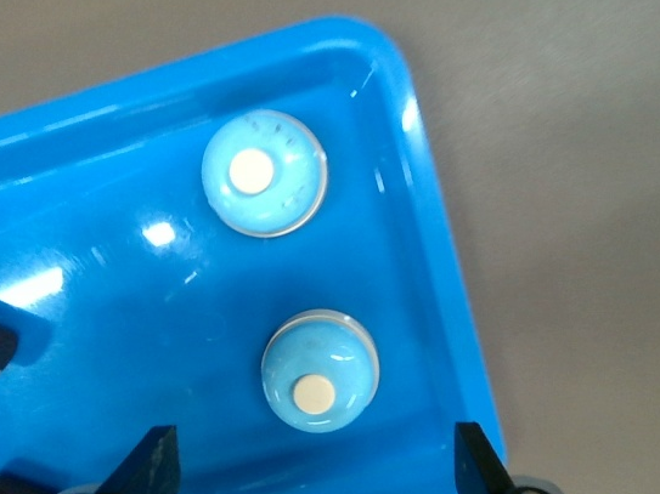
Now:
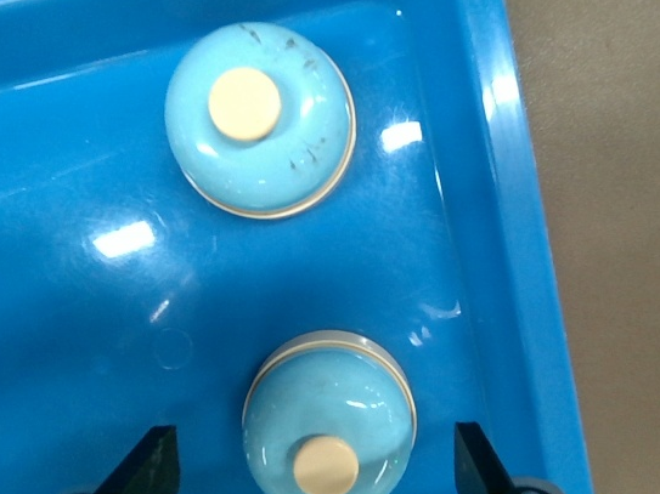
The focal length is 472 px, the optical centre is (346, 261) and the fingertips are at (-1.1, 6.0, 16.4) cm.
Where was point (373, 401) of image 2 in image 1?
[344, 352]
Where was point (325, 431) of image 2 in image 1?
[312, 372]
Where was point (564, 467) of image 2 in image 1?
[473, 391]
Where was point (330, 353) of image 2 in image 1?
[316, 324]
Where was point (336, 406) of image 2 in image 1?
[319, 356]
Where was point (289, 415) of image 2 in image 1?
[290, 364]
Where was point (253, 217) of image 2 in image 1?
[262, 236]
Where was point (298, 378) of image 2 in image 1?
[295, 340]
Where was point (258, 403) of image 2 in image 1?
[270, 358]
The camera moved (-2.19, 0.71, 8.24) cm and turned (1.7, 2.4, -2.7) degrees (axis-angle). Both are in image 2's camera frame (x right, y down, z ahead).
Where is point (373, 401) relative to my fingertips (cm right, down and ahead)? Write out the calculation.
In image 1: (344, 352)
Lens distortion: small
With the camera's turn undone = (344, 352) rotated by (-1.7, -2.4, 2.7) degrees = (319, 366)
Parallax in x = 319 − 373 = -54 px
Pixels from centre = 319 − 346 = -27 px
Depth = (focal length × move right − pixels from centre × move ahead) / parallax = (472 × (-2.19) − (-27) × 8.24) / (-54) = (-1033.68 − (-222.48)) / (-54) = -811.2 / (-54) = 15.0 cm
Right of the camera = (x − centre x) × depth / focal length = (373 − 346) × 15.0 / 472 = 0.9 cm
Down from the camera = (y − centre y) × depth / focal length = (401 − 261) × 15.0 / 472 = 4.4 cm
Offset = (right, down, depth) − fingertips = (0.9, 4.4, 15.0) − (-1.1, 6.0, 16.4) = (2.0, -1.6, -1.4) cm
Would the fingertips close on that exact spot? maybe
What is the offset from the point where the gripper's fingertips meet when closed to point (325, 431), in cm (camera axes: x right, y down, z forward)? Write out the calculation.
In image 1: (312, 372)
Lens distortion: small
With the camera's turn undone = (312, 372) rotated by (-1.7, -2.4, 2.7) degrees = (286, 385)
Parallax in y = 385 − 431 = -46 px
Pixels from centre = 385 − 261 = 124 px
Depth = (focal length × move down − pixels from centre × move ahead) / parallax = (472 × 0.71 − 124 × 8.24) / (-46) = (335.12 − 1021.76) / (-46) = -686.64 / (-46) = 14.9 cm
Right of the camera = (x − centre x) × depth / focal length = (325 − 346) × 14.9 / 472 = -0.7 cm
Down from the camera = (y − centre y) × depth / focal length = (431 − 261) × 14.9 / 472 = 5.4 cm
Offset = (right, down, depth) − fingertips = (-0.7, 5.4, 14.9) − (-1.1, 6.0, 16.4) = (0.4, -0.6, -1.5) cm
Would the fingertips close on that exact spot? yes
